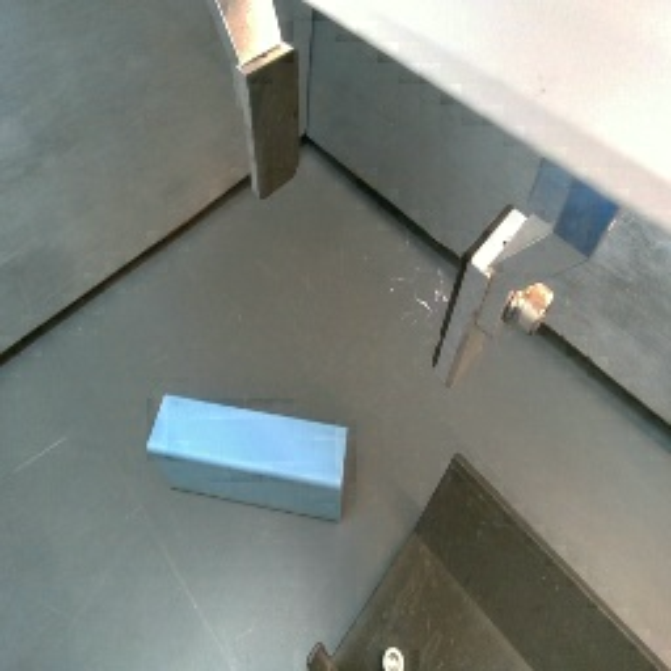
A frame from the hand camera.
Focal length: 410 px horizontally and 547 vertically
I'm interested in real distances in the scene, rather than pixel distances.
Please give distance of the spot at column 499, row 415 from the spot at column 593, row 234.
~192 mm
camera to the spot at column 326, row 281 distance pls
~315 mm
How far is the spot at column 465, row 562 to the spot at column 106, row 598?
~186 mm
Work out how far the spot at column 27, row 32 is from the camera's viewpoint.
~273 mm
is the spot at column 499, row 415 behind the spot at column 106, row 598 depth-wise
yep
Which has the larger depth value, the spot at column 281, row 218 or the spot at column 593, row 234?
the spot at column 281, row 218
